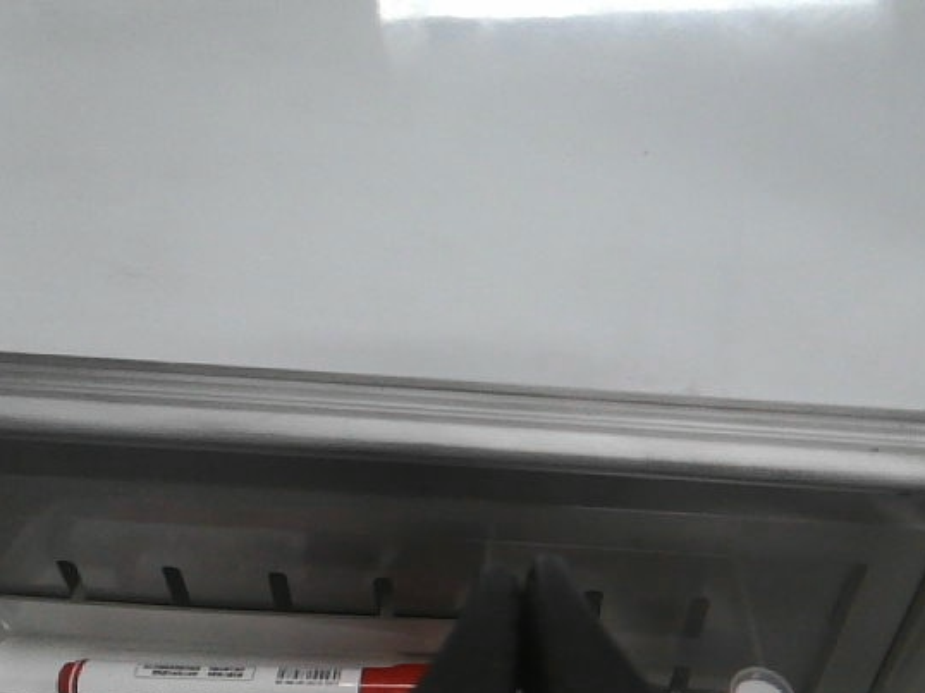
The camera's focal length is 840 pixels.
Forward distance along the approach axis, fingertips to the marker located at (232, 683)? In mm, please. Approx. 154 mm.
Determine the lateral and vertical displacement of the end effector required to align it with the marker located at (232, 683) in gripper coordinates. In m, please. Left: 0.105 m, down: 0.135 m.
